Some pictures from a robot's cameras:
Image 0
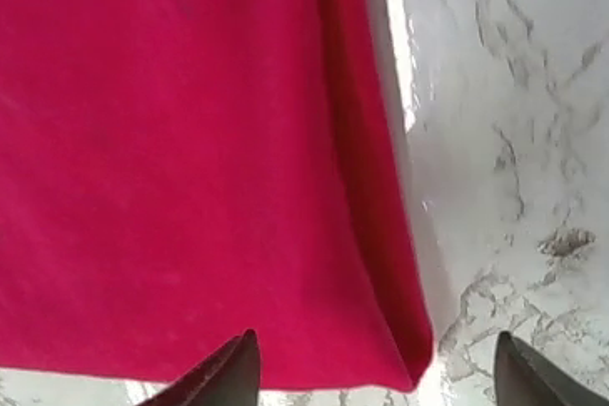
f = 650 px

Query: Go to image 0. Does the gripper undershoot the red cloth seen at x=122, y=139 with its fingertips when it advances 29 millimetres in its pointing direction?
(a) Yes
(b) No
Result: (a)
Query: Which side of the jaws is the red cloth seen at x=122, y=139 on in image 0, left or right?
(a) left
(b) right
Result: (a)
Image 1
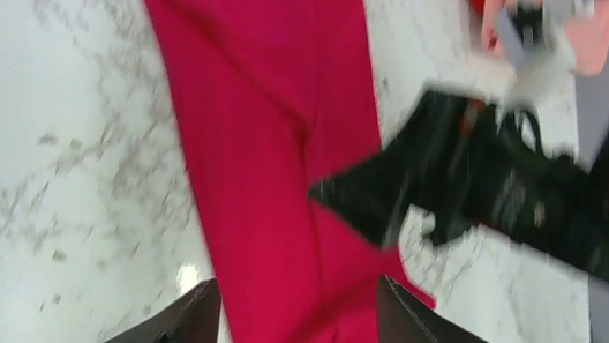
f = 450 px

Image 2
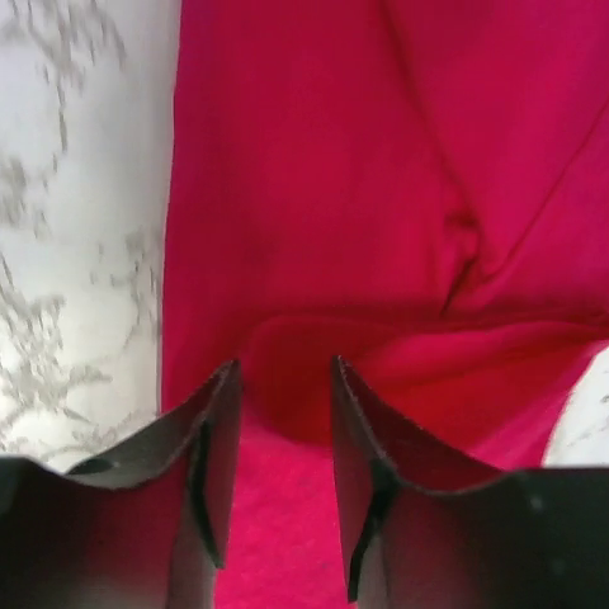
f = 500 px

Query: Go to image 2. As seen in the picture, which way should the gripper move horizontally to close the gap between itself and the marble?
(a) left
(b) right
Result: (a)
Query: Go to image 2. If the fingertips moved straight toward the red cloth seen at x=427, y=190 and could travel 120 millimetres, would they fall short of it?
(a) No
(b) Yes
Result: (a)
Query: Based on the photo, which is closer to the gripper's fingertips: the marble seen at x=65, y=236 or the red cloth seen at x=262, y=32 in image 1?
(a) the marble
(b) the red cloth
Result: (a)
